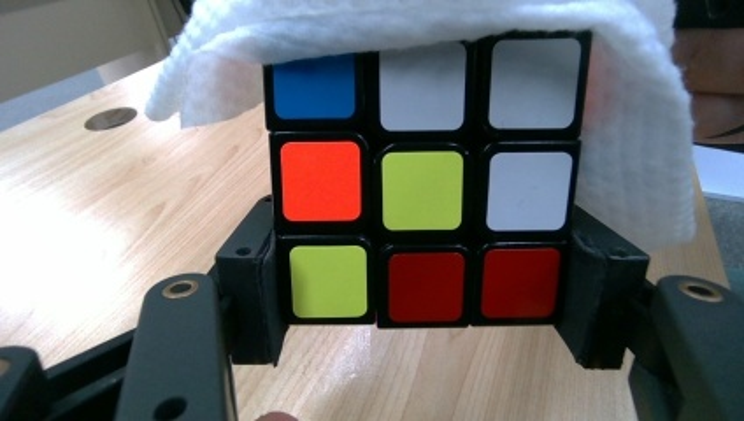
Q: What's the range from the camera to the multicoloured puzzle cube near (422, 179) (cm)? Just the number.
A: 7.7
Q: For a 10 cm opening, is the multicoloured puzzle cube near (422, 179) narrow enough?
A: Yes
